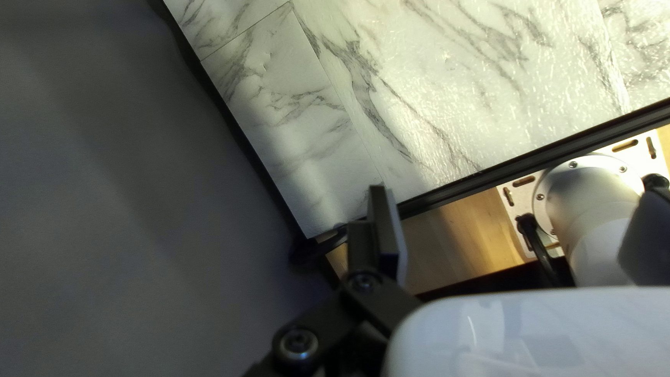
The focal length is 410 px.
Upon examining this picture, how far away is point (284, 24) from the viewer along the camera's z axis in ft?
1.820

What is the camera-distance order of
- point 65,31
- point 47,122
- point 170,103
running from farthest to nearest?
point 170,103, point 65,31, point 47,122

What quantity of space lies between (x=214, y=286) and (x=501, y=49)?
0.443m

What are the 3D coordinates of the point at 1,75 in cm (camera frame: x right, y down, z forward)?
(-29.8, -10.1, 38.1)

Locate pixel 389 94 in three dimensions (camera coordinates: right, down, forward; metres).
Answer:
(0.072, -0.122, 0.556)

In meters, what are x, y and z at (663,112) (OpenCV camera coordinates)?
(0.369, -0.085, 0.479)

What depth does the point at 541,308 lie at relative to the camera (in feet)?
0.258

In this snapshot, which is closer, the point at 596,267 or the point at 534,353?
the point at 534,353

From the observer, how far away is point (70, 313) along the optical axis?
1.159 feet

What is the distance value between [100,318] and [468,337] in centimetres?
39.1

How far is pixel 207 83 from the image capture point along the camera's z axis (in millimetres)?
616

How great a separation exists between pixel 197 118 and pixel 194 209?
143 millimetres

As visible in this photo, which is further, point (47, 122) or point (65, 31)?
point (65, 31)

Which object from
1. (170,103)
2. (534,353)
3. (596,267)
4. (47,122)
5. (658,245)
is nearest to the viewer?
(534,353)

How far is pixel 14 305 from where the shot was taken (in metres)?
0.321

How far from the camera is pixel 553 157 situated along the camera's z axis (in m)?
0.536

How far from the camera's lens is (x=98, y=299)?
0.378m

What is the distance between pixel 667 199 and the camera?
13.5 cm

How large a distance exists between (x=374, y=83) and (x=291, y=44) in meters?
0.121

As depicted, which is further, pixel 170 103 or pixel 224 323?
pixel 170 103

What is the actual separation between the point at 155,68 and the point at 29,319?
0.351 metres

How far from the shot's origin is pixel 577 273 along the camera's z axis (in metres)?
0.396

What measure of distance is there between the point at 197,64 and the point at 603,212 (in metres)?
0.534
